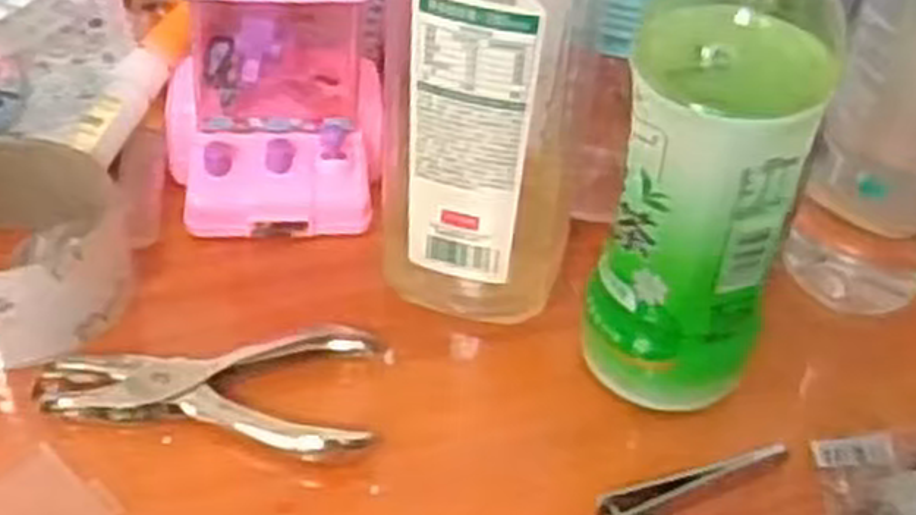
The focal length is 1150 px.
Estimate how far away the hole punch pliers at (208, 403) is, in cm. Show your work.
Edge pixels: (31, 395), (380, 344)
Actual size across the line of sight ≈ 13.2 cm
Apparent size = √((380 - 31)² + (395 - 344)²) = 353 px
Depth = focal length × actual size / apparent size = 1150 × 13.2 / 353 = 43.0 cm
